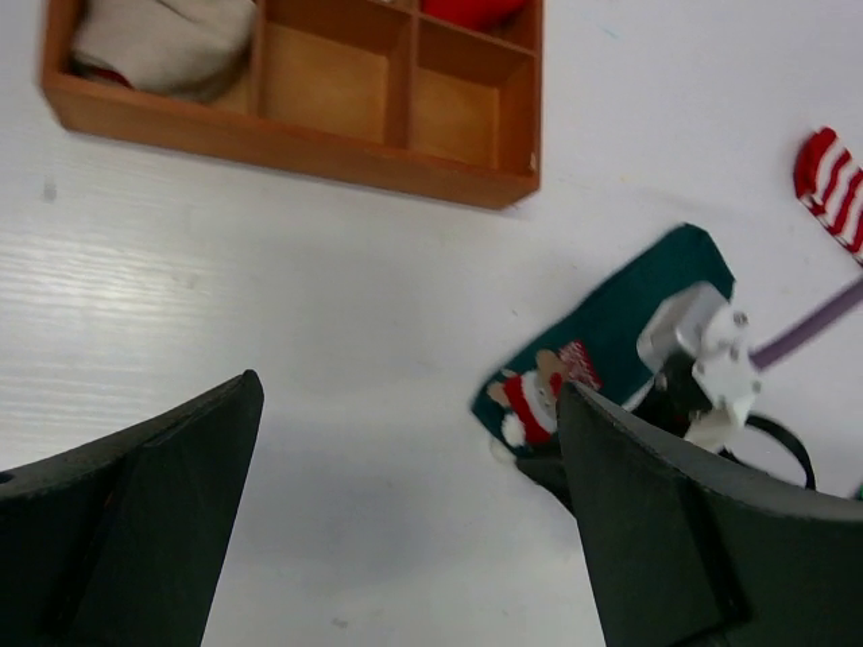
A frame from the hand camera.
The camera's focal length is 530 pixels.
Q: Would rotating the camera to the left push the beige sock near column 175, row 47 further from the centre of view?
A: no
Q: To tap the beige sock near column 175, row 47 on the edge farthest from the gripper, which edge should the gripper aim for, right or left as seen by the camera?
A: left
